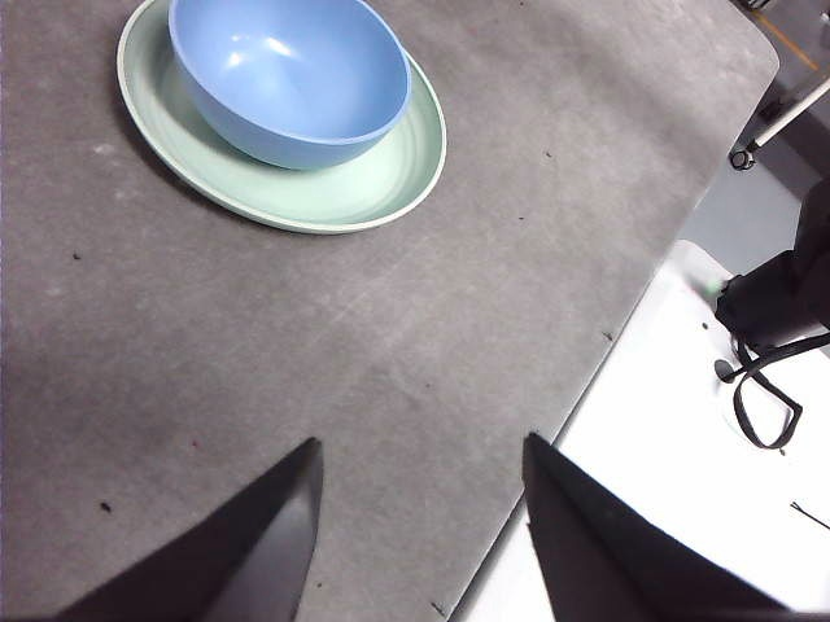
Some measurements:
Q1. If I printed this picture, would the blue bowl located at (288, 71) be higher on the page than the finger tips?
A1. Yes.

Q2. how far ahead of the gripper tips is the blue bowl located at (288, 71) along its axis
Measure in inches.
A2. The blue bowl located at (288, 71): 12.9 inches.

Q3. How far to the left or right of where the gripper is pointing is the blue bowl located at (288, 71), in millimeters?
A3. For the blue bowl located at (288, 71): 93 millimeters left.

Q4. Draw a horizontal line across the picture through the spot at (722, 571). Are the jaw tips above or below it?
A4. The jaw tips appear above the spot at (722, 571) in the picture.

